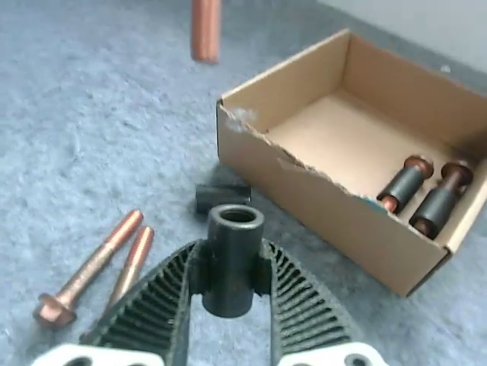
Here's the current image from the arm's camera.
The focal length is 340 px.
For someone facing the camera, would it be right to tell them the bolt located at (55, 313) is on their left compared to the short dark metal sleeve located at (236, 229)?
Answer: No
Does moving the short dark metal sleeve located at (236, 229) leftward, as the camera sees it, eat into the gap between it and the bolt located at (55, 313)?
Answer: Yes
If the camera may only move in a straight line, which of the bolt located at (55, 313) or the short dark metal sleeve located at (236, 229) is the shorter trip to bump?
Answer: The short dark metal sleeve
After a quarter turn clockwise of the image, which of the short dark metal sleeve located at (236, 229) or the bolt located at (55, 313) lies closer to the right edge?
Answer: The short dark metal sleeve
